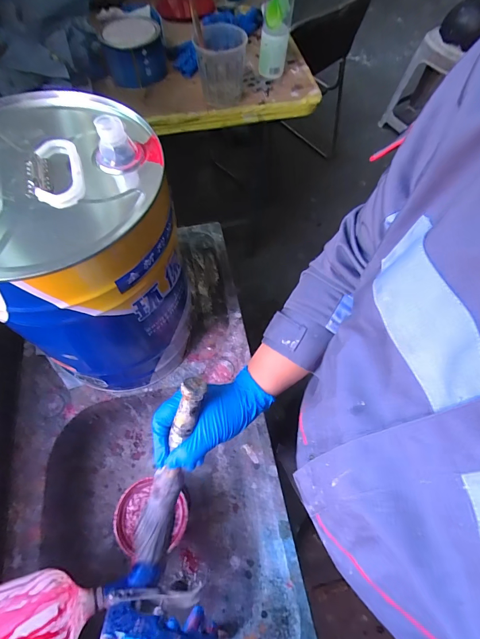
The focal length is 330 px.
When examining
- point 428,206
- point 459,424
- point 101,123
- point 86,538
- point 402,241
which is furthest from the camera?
point 86,538

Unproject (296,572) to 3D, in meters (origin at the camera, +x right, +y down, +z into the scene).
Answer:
(0.076, 0.342, 0.450)

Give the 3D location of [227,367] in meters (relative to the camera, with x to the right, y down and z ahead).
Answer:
(-0.023, 0.085, 0.582)

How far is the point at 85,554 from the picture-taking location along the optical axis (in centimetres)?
55.4

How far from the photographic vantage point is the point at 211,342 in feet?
2.023

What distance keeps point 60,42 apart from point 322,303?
850mm

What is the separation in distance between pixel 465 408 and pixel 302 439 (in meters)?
0.164

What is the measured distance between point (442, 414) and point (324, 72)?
161.6cm

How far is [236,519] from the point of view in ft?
1.891

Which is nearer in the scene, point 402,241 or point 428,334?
point 428,334

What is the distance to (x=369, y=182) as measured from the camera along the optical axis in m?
1.698

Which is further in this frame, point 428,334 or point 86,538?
point 86,538

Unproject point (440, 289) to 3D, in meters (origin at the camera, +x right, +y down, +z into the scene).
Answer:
(0.121, -0.018, 0.201)

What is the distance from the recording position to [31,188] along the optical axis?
32.0 cm

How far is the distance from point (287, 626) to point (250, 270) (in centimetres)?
128.7

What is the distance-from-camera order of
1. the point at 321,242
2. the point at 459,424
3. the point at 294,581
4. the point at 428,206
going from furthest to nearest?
1. the point at 321,242
2. the point at 294,581
3. the point at 428,206
4. the point at 459,424

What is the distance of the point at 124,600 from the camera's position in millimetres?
352

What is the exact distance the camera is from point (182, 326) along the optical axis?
55.6cm

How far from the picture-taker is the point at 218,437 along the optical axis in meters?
0.363

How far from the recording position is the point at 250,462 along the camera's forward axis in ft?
1.718

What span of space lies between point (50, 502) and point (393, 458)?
568mm

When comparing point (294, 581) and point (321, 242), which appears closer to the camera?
point (294, 581)

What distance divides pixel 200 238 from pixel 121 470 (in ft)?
1.581
